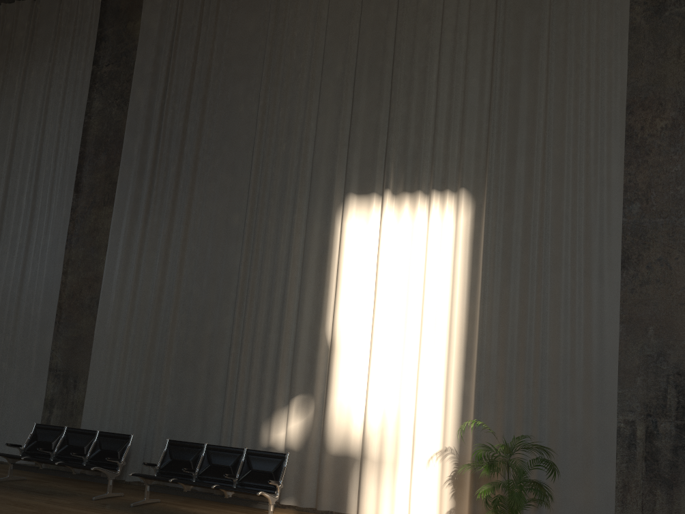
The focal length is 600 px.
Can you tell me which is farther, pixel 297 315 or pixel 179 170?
pixel 179 170

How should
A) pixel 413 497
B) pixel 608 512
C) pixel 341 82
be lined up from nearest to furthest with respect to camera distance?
1. pixel 608 512
2. pixel 413 497
3. pixel 341 82

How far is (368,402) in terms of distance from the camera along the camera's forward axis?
766 centimetres

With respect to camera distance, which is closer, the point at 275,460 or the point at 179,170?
the point at 275,460

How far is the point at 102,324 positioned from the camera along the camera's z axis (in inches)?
379

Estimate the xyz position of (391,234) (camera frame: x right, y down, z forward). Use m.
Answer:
(0.68, -0.30, 8.33)

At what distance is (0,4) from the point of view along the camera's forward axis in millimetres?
12782

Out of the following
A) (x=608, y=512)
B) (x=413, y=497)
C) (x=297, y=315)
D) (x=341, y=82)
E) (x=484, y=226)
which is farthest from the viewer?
(x=341, y=82)

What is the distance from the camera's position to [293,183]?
9.07m

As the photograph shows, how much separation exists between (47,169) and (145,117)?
7.10 ft

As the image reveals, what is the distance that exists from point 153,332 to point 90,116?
4389mm

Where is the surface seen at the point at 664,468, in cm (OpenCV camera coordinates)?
(363, 237, 651)

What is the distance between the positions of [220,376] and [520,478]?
4.46 metres

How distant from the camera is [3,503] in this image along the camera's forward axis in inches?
262

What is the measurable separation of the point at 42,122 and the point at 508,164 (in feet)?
27.2

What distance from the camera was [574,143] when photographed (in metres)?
7.75

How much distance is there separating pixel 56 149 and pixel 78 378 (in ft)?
13.6

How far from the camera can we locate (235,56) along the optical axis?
1005 centimetres

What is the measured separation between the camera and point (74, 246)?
10.5 metres

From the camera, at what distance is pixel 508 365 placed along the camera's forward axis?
7233 mm

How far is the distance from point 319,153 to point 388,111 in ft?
3.74

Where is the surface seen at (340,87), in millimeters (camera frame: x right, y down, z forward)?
(-25, -2449, 9195)

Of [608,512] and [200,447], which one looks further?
[200,447]
